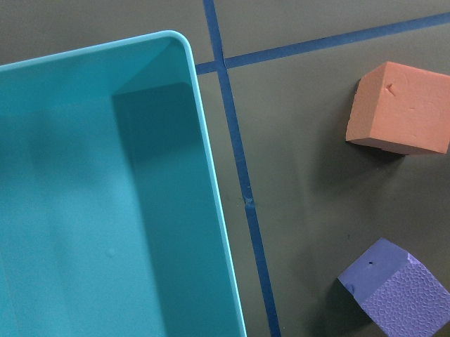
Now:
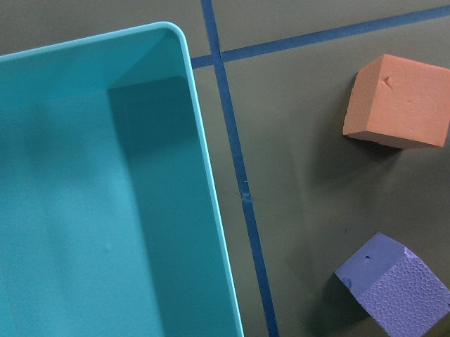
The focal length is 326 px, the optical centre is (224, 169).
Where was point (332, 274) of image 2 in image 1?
[335, 279]
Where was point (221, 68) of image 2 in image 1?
[225, 74]
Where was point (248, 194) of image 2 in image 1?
[251, 200]
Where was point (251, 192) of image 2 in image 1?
[254, 198]
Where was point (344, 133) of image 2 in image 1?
[346, 139]
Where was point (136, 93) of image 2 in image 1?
[140, 99]
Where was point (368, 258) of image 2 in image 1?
[371, 263]
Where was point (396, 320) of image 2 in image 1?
[400, 326]
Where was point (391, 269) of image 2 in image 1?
[394, 276]
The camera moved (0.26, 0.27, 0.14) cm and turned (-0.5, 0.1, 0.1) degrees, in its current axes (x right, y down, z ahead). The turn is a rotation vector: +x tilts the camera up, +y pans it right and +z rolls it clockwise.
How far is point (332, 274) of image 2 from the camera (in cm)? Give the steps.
In image 1: (335, 279)
Lens distortion: small
With the camera's turn undone = (335, 279) rotated by (0.5, -0.1, -0.1) degrees = (334, 276)
Shift in x = 334 - 332 = 2 px, too small to triangulate
Depth ~ 32.0 cm
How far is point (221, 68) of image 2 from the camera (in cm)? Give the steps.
In image 1: (225, 74)
Lens distortion: small
With the camera's turn undone = (225, 74) rotated by (0.5, -0.1, -0.1) degrees = (224, 71)
Shift in x = 224 - 221 = 3 px, too small to triangulate
Depth ~ 31.1 cm
